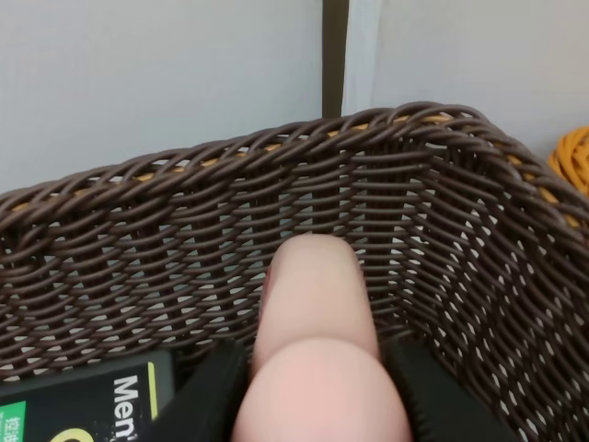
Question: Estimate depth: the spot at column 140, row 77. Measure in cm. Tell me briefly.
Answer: Close to 36 centimeters.

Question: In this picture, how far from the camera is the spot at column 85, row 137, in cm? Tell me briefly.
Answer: It's roughly 37 centimeters from the lens.

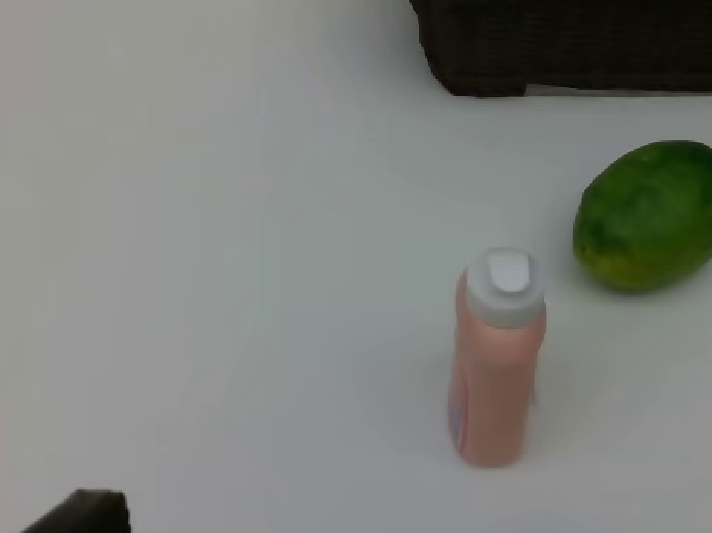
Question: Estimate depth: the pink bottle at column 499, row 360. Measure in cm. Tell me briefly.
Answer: Close to 33 centimeters.

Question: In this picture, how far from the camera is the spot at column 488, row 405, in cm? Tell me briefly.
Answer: It's roughly 35 centimeters from the lens.

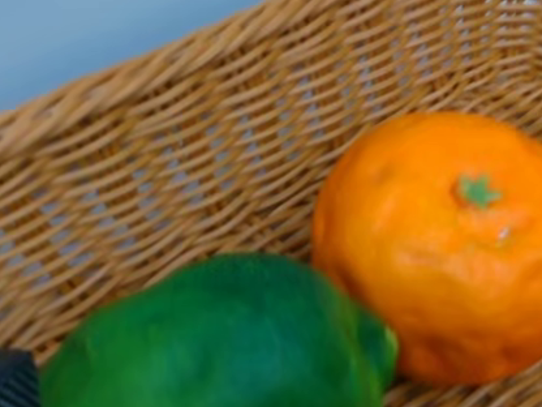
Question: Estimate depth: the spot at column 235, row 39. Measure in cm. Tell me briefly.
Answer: Close to 23 centimeters.

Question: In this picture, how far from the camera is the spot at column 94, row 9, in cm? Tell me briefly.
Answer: It's roughly 27 centimeters from the lens.

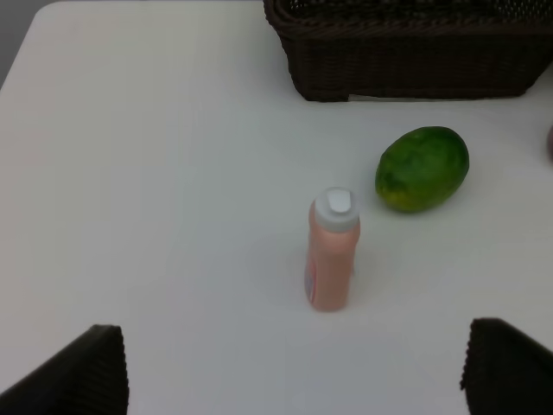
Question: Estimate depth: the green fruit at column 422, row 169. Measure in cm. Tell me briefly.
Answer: Close to 41 centimeters.

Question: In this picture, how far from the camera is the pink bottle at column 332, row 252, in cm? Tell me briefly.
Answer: It's roughly 33 centimeters from the lens.

